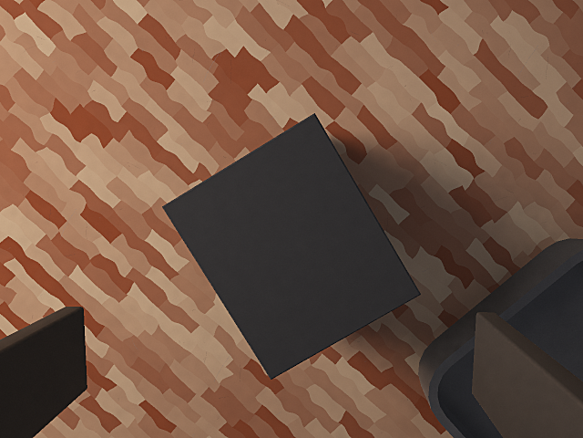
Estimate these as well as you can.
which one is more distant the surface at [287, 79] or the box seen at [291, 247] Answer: the surface at [287, 79]
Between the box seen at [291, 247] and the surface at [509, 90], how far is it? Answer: about 196 millimetres
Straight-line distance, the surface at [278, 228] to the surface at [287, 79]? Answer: about 131 millimetres
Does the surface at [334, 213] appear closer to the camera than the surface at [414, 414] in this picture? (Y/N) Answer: Y
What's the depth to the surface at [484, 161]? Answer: about 275 millimetres
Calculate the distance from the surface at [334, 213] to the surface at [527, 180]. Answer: about 166 millimetres
